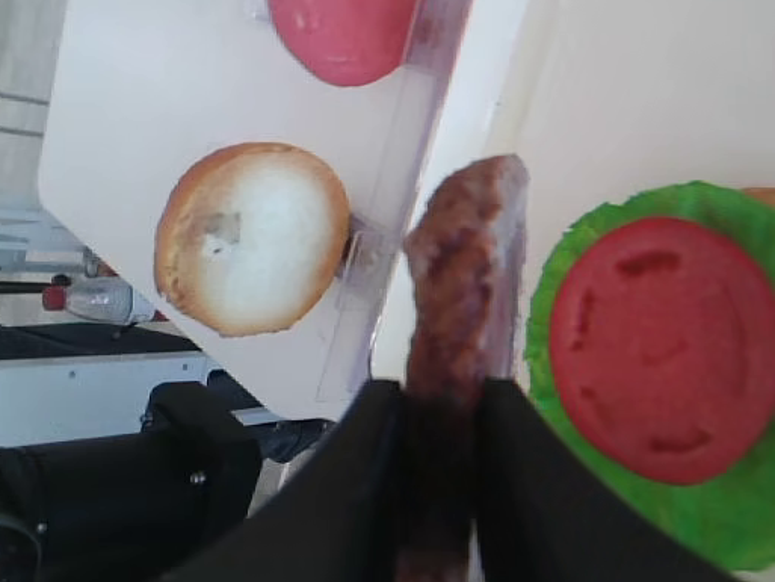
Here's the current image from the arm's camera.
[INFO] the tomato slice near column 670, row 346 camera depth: 23.6 cm
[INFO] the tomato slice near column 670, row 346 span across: 8.1 cm
